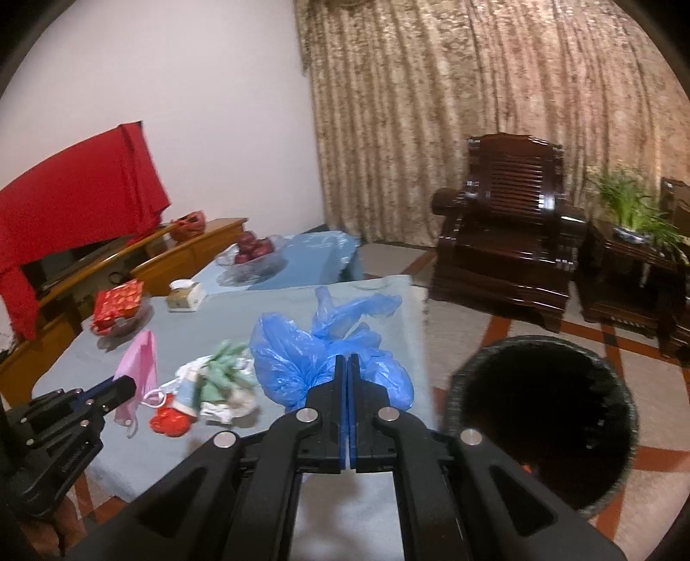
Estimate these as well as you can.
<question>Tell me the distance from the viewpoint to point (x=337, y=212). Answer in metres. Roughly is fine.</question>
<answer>2.75 metres</answer>
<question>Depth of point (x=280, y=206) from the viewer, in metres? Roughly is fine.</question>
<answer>2.36 metres</answer>
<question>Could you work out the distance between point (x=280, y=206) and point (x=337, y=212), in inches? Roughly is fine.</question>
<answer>26 inches</answer>
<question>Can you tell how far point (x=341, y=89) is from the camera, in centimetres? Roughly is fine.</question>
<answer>203 centimetres</answer>
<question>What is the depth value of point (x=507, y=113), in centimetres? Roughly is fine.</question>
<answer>131 centimetres</answer>
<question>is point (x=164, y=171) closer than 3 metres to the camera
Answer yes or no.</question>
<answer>Yes</answer>
